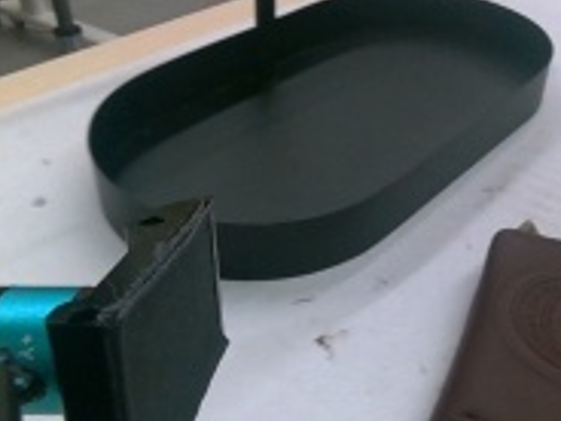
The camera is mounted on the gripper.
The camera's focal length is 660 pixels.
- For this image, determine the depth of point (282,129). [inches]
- About 14.5 inches.
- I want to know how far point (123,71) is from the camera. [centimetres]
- About 43.0 centimetres.
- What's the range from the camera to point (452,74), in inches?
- About 16.5 inches.
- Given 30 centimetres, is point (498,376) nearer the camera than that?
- Yes.
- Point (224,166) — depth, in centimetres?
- About 34.2 centimetres.
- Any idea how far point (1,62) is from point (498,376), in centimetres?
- About 189.5 centimetres.
